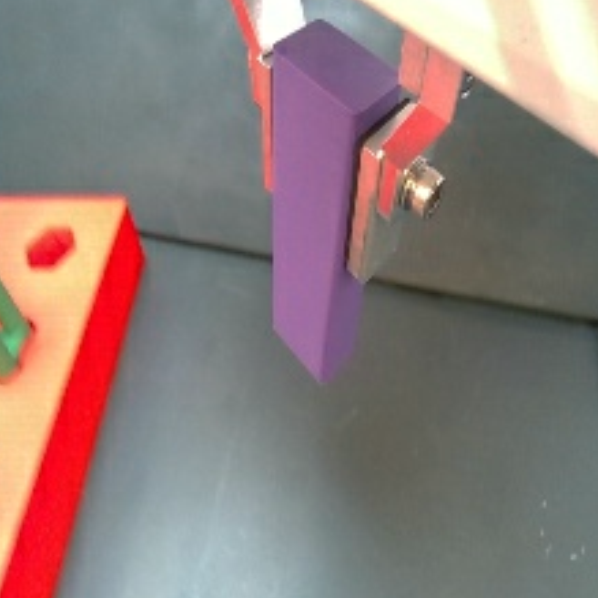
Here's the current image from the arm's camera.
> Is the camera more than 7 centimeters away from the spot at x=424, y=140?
yes
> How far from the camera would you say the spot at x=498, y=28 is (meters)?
Roughly 0.067 meters.
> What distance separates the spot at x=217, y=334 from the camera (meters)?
I'd say 0.326 meters.
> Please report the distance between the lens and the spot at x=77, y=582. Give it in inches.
It's roughly 9.6 inches from the lens.
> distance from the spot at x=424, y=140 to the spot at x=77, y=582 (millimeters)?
Just about 257 millimeters.
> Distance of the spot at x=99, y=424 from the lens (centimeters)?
The depth is 29.1 centimeters.
